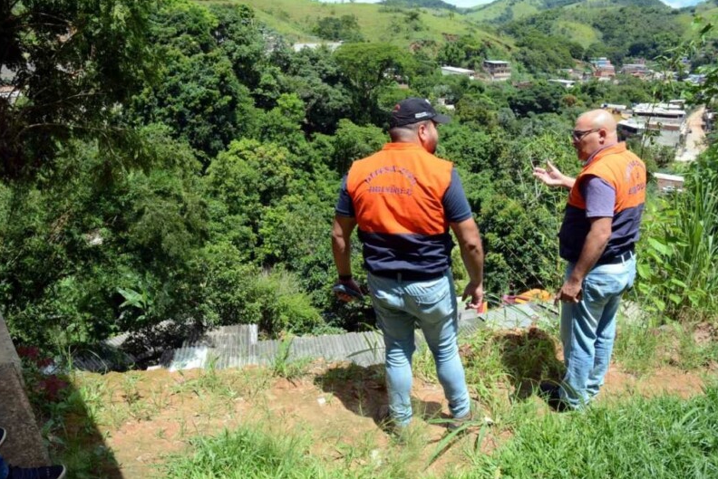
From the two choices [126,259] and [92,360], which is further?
[126,259]

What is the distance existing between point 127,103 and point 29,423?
19.3 ft

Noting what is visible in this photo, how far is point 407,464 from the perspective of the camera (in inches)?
96.8

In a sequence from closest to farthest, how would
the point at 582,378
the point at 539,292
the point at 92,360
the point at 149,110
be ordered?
the point at 582,378
the point at 539,292
the point at 92,360
the point at 149,110

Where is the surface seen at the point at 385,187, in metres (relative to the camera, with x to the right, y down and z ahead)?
(0.11, -0.22, 2.39)

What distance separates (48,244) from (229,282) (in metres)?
4.29

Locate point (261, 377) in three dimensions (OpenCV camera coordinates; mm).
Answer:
(-568, 803, 3282)

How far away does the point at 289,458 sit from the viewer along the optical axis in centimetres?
236

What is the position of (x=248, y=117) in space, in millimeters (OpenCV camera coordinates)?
(-5264, -5850, 26918)

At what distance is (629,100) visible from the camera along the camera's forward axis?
61247 mm

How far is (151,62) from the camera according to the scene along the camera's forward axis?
22.1 ft

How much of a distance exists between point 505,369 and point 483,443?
0.73 metres

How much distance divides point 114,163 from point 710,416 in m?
6.93

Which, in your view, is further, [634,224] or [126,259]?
[126,259]

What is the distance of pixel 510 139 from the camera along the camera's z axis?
33.4 metres

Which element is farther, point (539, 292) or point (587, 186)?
point (539, 292)

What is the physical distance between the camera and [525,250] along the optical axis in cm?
1624

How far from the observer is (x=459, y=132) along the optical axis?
3473cm

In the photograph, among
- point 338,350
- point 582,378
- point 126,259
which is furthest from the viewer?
point 126,259

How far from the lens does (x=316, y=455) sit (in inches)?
99.8

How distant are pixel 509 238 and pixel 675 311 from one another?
12.9 meters

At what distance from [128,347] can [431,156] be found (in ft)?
28.6

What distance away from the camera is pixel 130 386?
3.18 m
